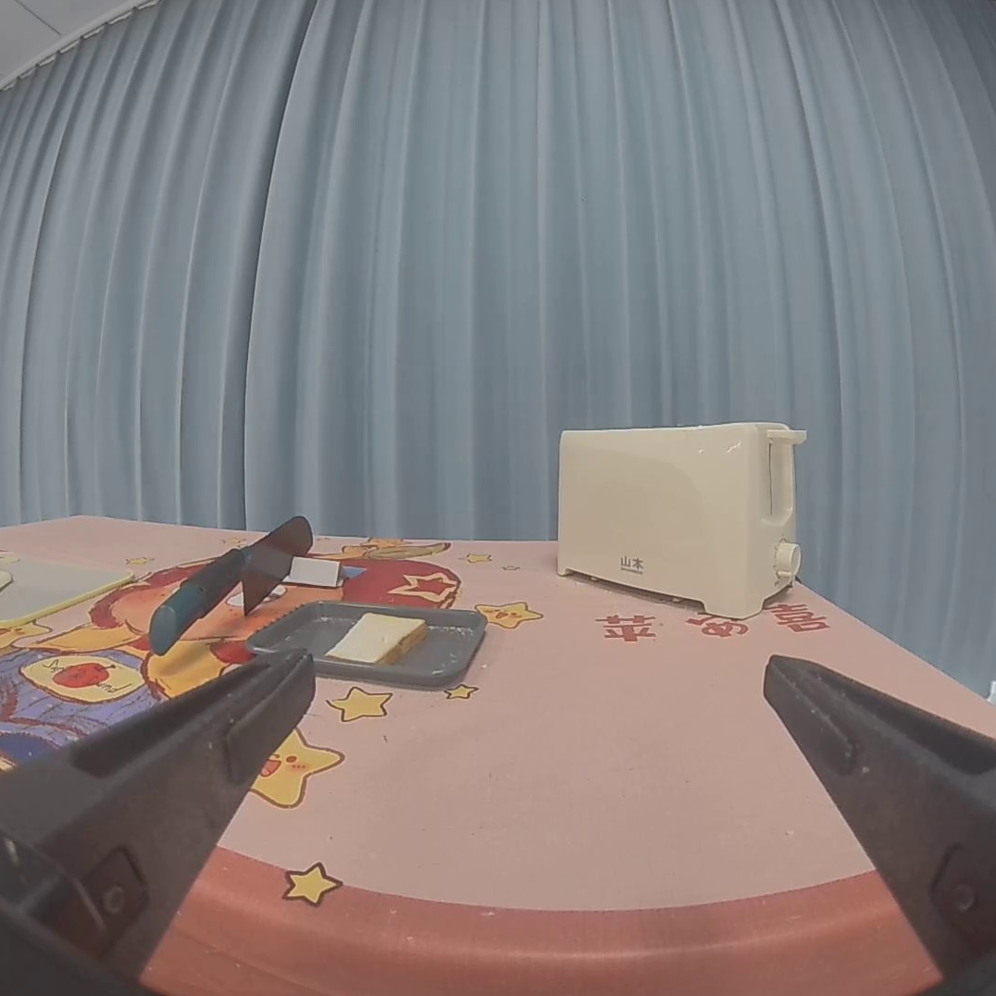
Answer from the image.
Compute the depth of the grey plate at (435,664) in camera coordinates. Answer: 29.3 cm
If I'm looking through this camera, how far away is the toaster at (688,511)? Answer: 39.7 cm
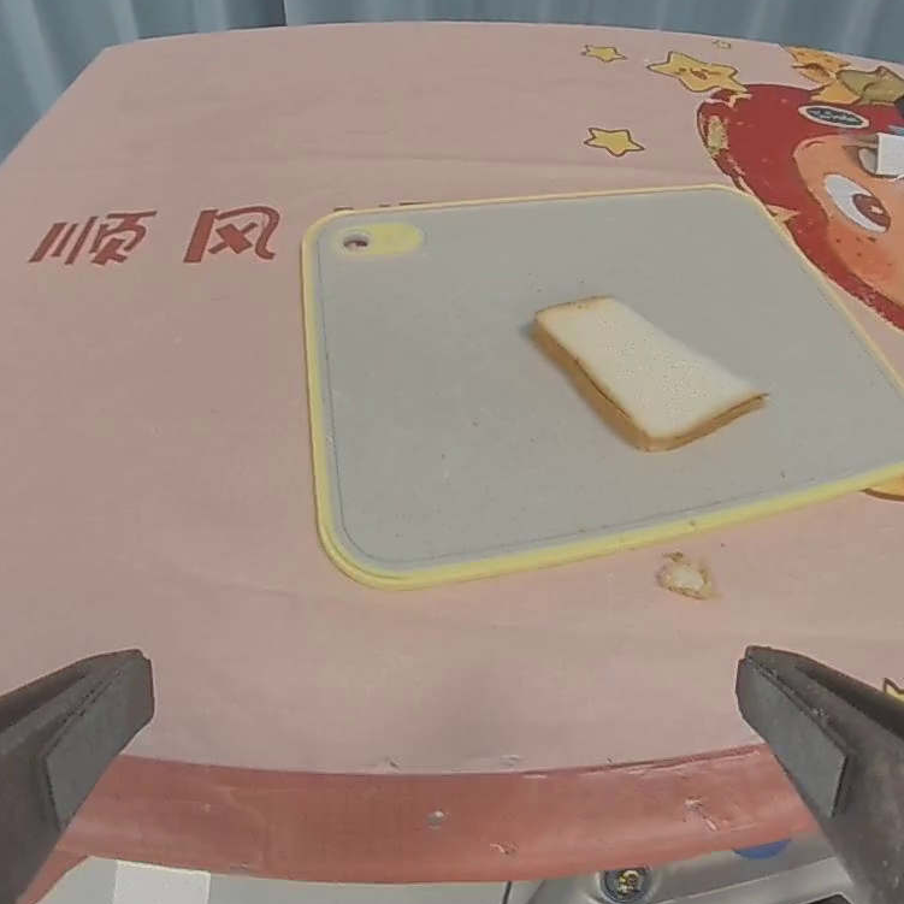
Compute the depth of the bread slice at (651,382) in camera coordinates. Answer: 23.4 cm
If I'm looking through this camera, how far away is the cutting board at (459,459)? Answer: 22.5 cm
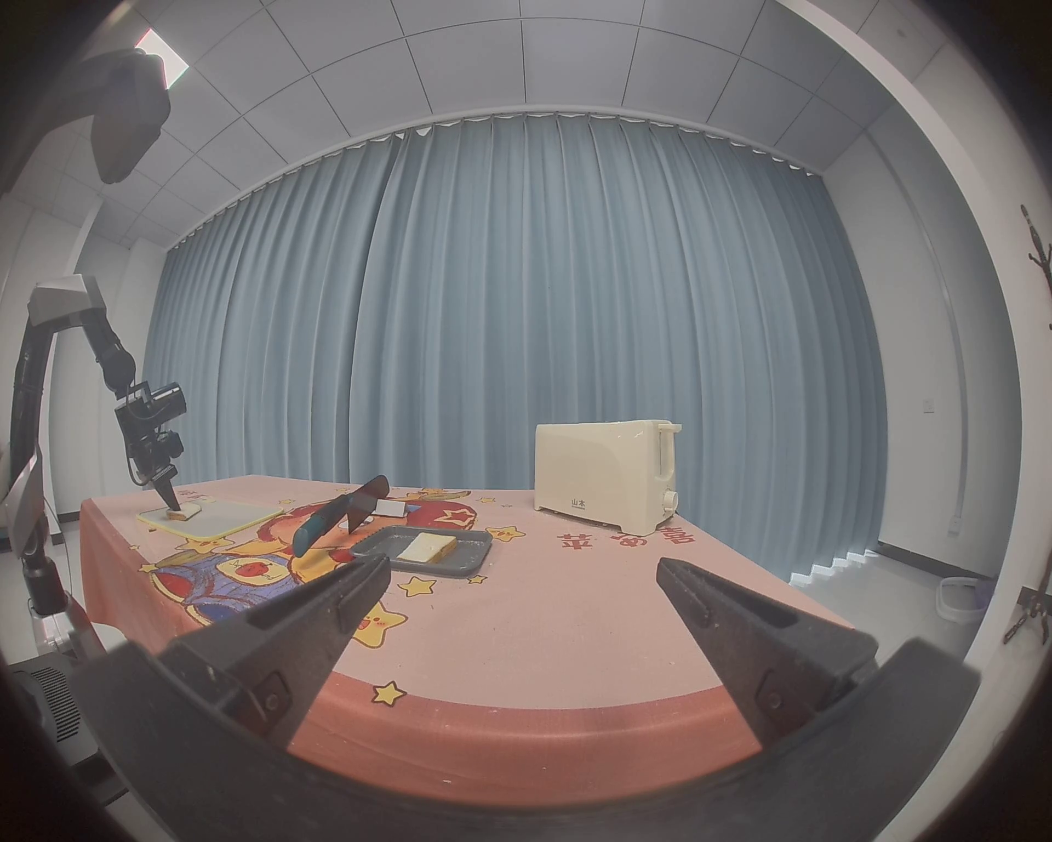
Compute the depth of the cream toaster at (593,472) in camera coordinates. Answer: 42.0 cm
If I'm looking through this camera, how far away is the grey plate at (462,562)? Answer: 29.4 cm
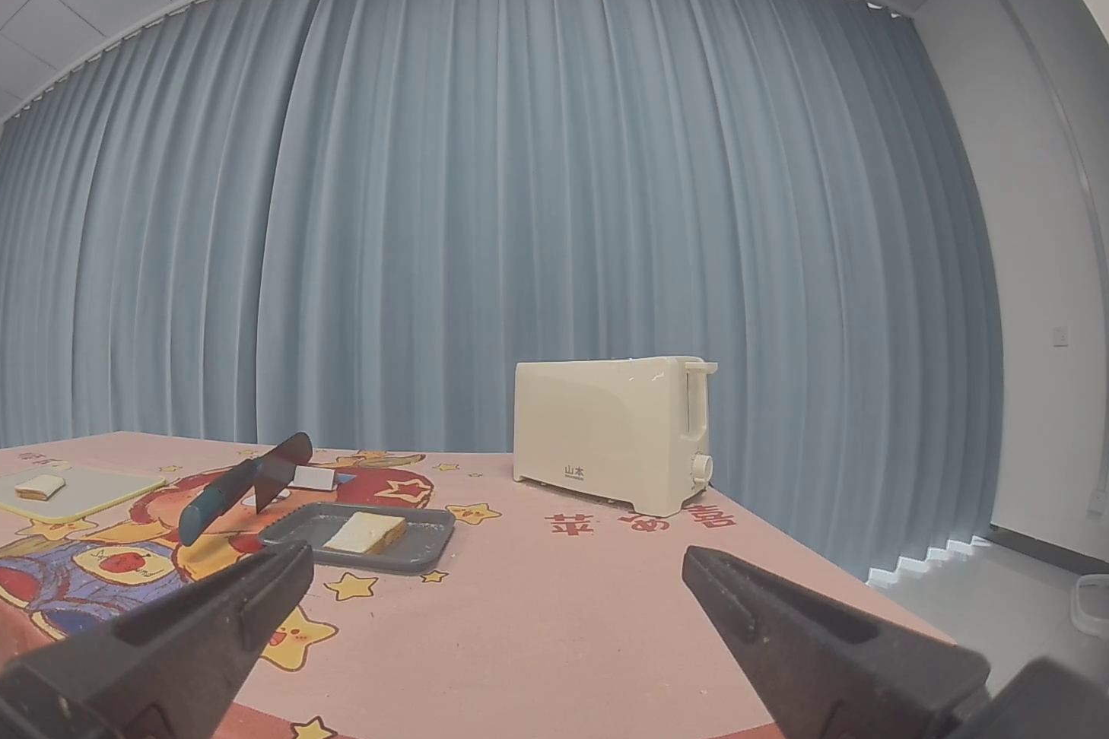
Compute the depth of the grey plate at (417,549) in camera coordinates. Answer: 30.0 cm
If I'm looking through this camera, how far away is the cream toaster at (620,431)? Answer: 39.8 cm
